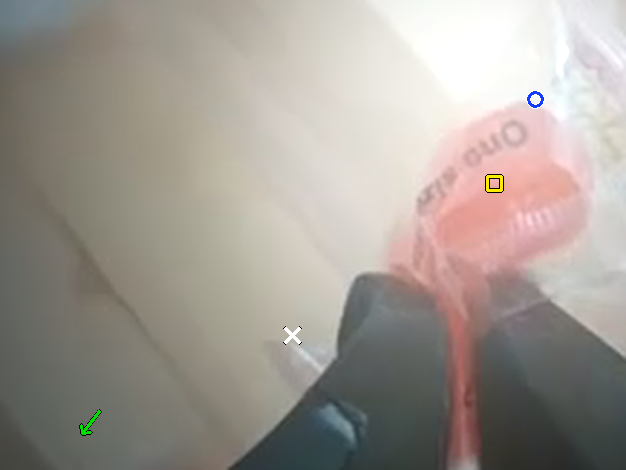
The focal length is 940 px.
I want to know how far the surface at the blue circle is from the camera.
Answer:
0.173 m
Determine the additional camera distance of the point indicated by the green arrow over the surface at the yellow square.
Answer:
0.131 m
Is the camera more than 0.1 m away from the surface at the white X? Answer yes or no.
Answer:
Yes
